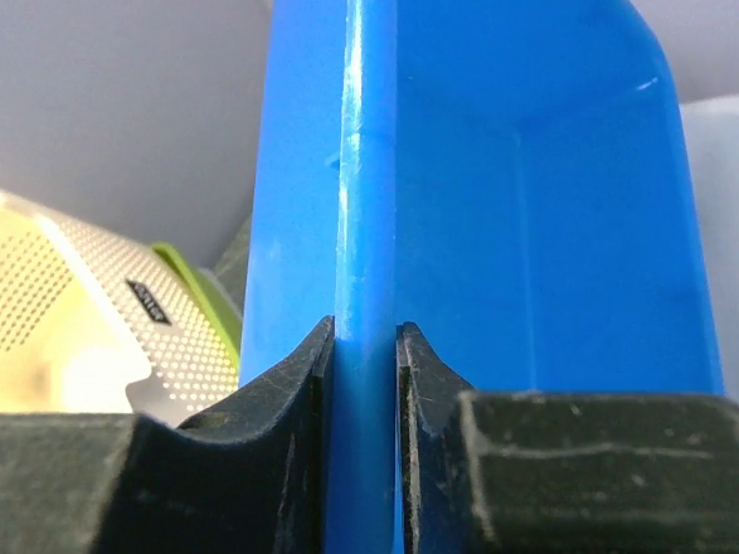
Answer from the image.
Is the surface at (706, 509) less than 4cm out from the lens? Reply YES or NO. YES
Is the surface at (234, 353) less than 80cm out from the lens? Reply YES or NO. YES
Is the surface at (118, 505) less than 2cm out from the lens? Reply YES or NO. NO
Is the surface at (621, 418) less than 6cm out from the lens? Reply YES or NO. YES
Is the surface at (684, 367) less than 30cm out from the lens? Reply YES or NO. YES
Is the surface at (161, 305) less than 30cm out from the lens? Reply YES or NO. NO
